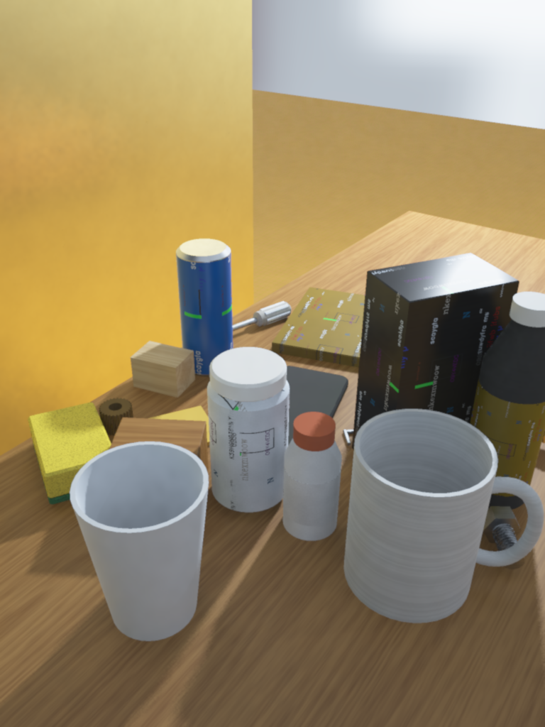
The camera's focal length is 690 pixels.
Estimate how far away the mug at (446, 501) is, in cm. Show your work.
True size ≈ 13.5 cm
Edge pixels: (436, 620), (454, 417)
Apparent size = √((454 − 436)² + (620 − 417)²) = 204 px
Distance from the camera = focal length × true size / apparent size = 690 × 13.5 / 204 = 45.7 cm
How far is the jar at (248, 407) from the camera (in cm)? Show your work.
True size ≈ 12.8 cm
Edge pixels: (248, 347), (248, 512)
Apparent size = 512 − 347 = 165 px
Distance from the camera = focal length × true size / apparent size = 690 × 12.8 / 165 = 53.5 cm
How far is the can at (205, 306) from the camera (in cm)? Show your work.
True size ≈ 5.1 cm
Edge pixels: (179, 309), (231, 305)
Apparent size = √((231 − 179)² + (309 − 305)²) = 52 px
Distance from the camera = focal length × true size / apparent size = 690 × 5.1 / 52 = 67.7 cm
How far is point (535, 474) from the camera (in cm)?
58.9
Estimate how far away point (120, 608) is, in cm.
42.8
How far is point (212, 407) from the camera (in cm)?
50.4
